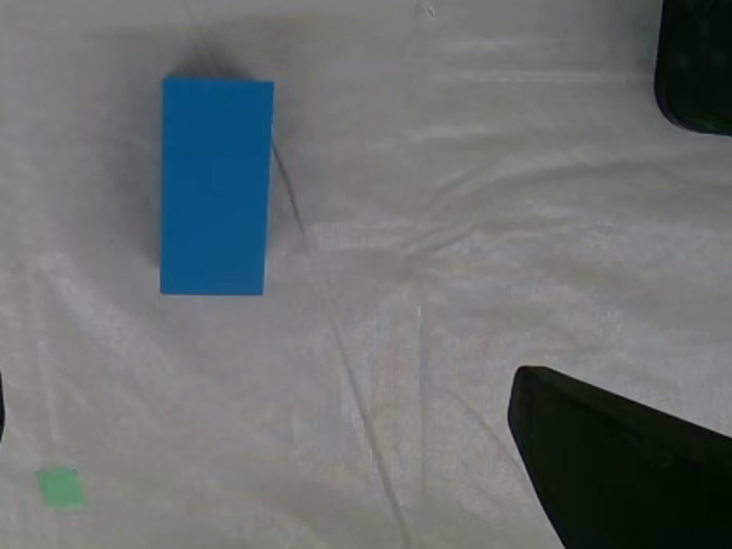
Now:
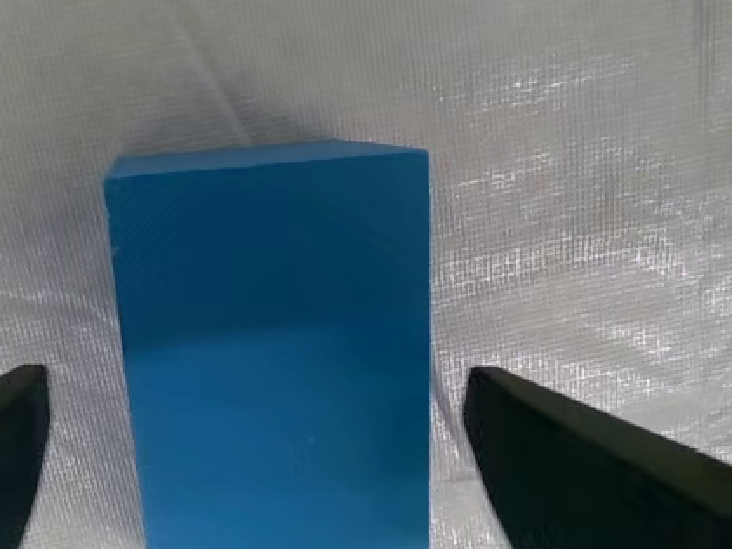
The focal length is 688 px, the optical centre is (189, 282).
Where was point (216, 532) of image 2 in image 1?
[187, 213]
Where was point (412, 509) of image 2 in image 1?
[260, 214]
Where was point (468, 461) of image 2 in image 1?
[306, 241]
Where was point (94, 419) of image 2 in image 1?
[138, 196]
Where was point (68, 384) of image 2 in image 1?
[129, 178]
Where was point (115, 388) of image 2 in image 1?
[149, 183]
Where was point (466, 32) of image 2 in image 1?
[316, 43]
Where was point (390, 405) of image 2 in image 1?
[254, 172]
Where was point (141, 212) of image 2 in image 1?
[174, 90]
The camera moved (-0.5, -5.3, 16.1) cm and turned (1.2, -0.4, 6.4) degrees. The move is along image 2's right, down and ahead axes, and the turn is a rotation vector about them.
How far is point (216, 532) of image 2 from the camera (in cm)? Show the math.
Same point in image 1: (187, 213)
Lens distortion: small
Without the rotation = (187, 213) rotated by (-1.2, 0.4, -6.4) degrees = (185, 228)
Disparity in y = 228 - 532 = -304 px
Pixels from centre = 228 - 282 = -54 px
Depth = (focal length × move down - pixels from centre × move ahead) / disparity = (688 × (-5.3) - (-54) × 16.1) / (-304) = (-3646.4 - (-869.4)) / (-304) = -2777 / (-304) = 9.1 cm
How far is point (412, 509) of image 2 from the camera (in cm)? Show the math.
Same point in image 1: (260, 214)
Lens distortion: small
Without the rotation = (260, 214) rotated by (-1.2, 0.4, -6.4) degrees = (257, 221)
Disparity in y = 221 - 509 = -288 px
Pixels from centre = 221 - 282 = -61 px
Depth = (focal length × move down - pixels from centre × move ahead) / disparity = (688 × (-5.3) - (-61) × 16.1) / (-288) = (-3646.4 - (-982.1)) / (-288) = -2664.3 / (-288) = 9.3 cm
